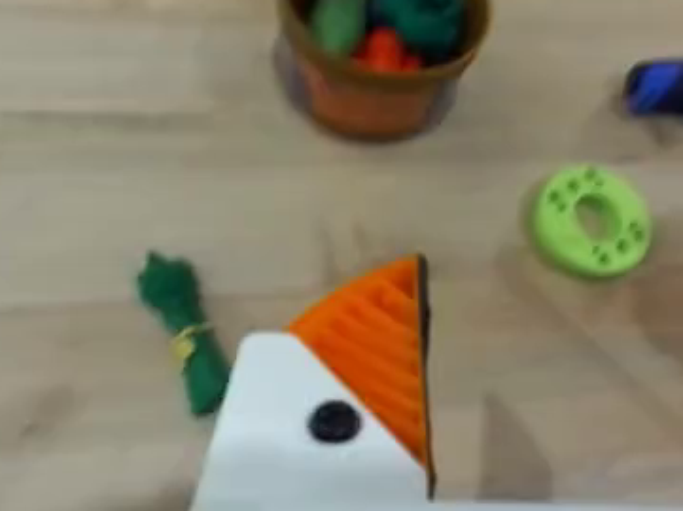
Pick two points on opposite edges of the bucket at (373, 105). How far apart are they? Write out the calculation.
Real size ≈ 13.6 cm
Edge pixels: (280, 27), (487, 27)
Size in pixels = 487 - 280 = 207 px
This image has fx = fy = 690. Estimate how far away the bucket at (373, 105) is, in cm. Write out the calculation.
Distance from the camera = focal length * real size / size in pixels = 690 * 13.6 / 207 = 45.3 cm
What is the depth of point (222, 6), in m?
0.53
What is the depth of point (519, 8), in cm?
59.7
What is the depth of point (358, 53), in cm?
46.5
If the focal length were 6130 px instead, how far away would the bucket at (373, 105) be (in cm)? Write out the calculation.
Distance from the camera = focal length * real size / size in pixels = 6130 * 13.6 / 207 = 402.7 cm
